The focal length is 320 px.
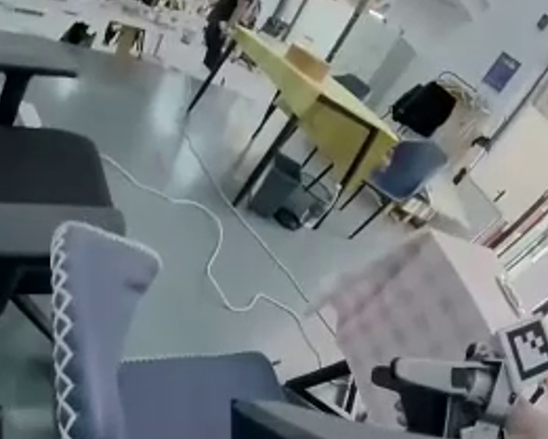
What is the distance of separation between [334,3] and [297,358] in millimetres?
6108

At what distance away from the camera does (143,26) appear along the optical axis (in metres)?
2.675

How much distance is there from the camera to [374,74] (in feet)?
15.298

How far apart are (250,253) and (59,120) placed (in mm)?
1297

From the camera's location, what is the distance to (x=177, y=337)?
1.027 metres

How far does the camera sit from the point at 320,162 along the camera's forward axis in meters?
2.893

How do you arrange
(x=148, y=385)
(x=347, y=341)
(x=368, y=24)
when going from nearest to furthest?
(x=148, y=385) < (x=347, y=341) < (x=368, y=24)

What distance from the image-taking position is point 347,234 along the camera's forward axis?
2.451 meters

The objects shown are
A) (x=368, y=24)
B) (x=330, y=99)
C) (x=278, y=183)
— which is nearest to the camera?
(x=330, y=99)

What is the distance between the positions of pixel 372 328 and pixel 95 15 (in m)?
3.228

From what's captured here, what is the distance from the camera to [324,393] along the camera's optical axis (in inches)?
49.55

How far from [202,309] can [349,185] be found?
1.224 meters

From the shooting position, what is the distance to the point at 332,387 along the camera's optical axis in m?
1.310

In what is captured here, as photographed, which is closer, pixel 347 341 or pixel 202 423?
pixel 202 423

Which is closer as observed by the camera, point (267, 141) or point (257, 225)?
point (257, 225)

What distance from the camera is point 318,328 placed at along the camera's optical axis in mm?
1534

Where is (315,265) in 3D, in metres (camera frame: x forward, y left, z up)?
(1.903, -0.240, -0.255)

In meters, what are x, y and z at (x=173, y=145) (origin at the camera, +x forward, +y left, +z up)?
(1.949, 0.603, 0.478)

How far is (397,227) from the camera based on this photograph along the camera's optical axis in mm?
3246

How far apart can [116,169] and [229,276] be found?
782 millimetres

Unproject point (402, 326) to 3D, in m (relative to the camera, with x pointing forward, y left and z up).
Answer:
(0.846, -0.338, -0.258)

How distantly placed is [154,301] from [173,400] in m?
0.654

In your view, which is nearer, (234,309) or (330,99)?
(234,309)
